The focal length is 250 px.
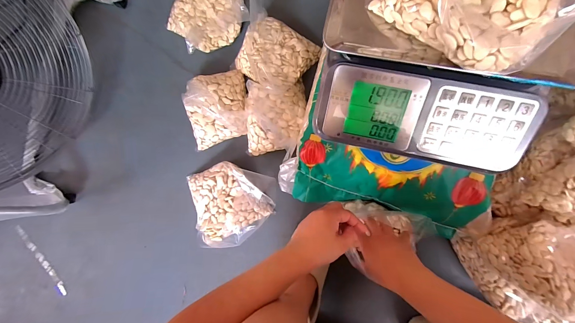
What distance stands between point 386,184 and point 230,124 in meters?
0.36

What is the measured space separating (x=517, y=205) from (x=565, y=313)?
0.18m

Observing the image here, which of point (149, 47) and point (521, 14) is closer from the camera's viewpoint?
point (521, 14)

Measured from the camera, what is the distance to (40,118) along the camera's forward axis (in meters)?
0.55

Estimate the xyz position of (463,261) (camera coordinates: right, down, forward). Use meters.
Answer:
(0.377, 0.216, 0.547)

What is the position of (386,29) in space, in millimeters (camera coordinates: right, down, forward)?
(143, -190, 366)

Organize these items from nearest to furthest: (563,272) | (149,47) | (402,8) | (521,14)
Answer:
(521,14) < (402,8) < (563,272) < (149,47)

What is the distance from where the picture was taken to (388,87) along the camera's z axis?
1.275ft

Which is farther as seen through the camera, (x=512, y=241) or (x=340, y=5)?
(x=512, y=241)

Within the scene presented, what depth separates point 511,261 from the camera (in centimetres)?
44.6

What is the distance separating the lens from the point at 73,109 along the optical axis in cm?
62.2

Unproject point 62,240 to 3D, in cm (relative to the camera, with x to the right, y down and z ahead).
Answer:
(-64.1, 22.5, 72.6)

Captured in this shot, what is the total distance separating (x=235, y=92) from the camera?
2.002 ft

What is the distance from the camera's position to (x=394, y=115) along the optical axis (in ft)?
1.32

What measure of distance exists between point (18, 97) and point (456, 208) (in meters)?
0.89

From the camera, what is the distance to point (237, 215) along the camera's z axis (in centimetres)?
59.2

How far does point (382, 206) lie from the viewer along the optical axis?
21.69 inches

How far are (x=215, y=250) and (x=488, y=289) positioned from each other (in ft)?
1.93

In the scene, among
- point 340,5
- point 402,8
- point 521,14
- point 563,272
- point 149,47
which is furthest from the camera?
point 149,47

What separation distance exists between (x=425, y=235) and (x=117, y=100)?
0.80m

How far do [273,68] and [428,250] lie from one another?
558 millimetres

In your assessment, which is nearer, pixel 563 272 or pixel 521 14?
pixel 521 14

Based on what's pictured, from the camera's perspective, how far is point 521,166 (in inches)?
19.12
